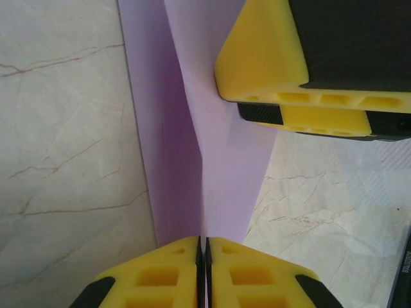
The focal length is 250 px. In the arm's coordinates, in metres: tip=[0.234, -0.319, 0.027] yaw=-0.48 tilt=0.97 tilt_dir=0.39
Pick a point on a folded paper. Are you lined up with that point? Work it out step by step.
Folded paper: at (217, 148)
Going straight down, the gripper lands at: (185, 247)
Gap right in the picture ≈ 0.019 m
Gap up in the picture ≈ 0.045 m
Picture right, in the arm's axes = (cos(yaw), sin(yaw)) = (cos(-0.48), sin(-0.48)) = (0.887, -0.462)
Picture up, in the arm's axes = (-sin(yaw), cos(yaw)) = (0.462, 0.887)
Move = gap right × picture right + gap up × picture up = 0.019 × (0.887, -0.462) + 0.045 × (0.462, 0.887) = (0.038, 0.031) m
Target = tip + move = (0.234, -0.319) + (0.038, 0.031) = (0.272, -0.288) m
Distance to move = √(0.038² + 0.031²) = 0.049 m
Lined up (within 0.02 m)? 0.049 ≥ 0.02, so no
